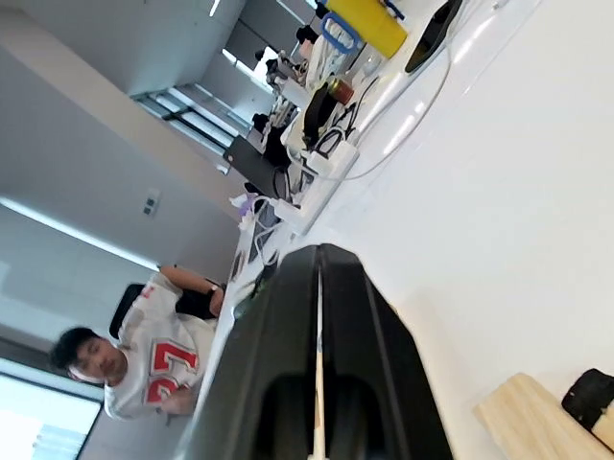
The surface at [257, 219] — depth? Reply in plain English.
The surface at [257, 219] appears at a camera distance of 123.5 centimeters.
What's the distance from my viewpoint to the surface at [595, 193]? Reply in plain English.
The surface at [595, 193] is at a depth of 17.9 centimeters.
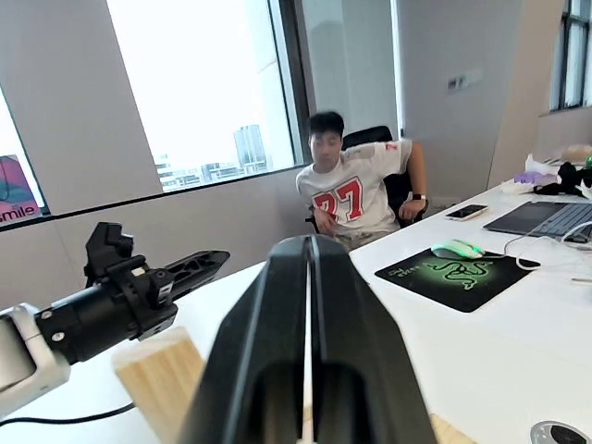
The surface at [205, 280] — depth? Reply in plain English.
The surface at [205, 280] appears at a camera distance of 27.1 centimeters.
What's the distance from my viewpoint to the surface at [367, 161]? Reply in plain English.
The surface at [367, 161] is at a depth of 143.9 centimeters.
